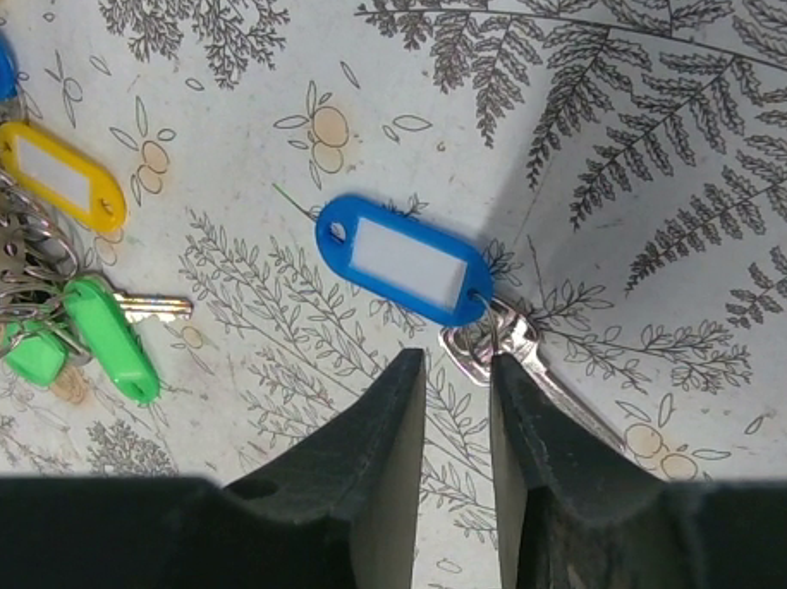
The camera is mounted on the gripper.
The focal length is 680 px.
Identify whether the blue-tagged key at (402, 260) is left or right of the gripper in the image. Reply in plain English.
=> Looks like left.
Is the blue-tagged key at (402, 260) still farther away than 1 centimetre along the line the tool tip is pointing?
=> yes
